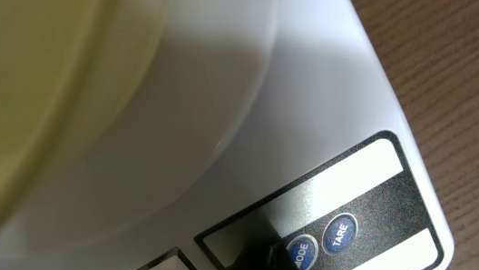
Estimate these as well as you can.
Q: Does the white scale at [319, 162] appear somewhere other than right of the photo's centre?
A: no
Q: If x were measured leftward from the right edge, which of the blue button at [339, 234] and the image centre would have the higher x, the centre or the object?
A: the centre
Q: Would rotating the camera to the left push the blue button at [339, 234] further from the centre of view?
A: yes
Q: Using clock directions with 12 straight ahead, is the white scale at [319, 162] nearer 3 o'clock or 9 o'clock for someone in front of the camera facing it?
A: 9 o'clock
